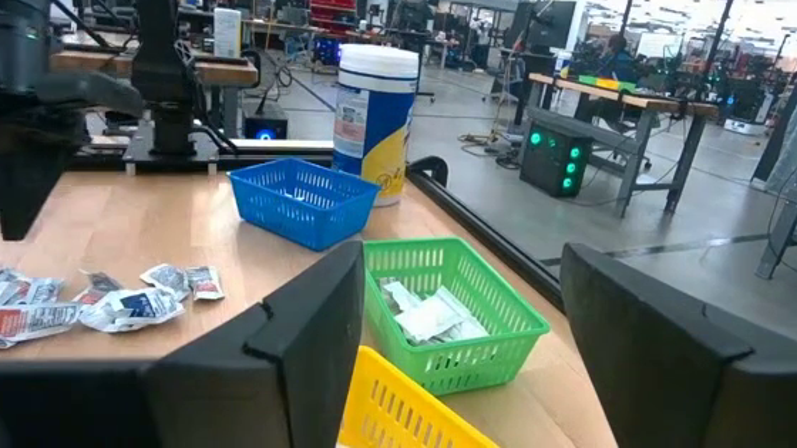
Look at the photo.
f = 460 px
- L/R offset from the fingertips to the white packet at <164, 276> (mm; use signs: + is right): -244
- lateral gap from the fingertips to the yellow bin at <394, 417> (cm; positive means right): -2.2
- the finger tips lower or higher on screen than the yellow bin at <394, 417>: higher
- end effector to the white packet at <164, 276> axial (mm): 278
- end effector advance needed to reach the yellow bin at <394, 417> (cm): 10.9
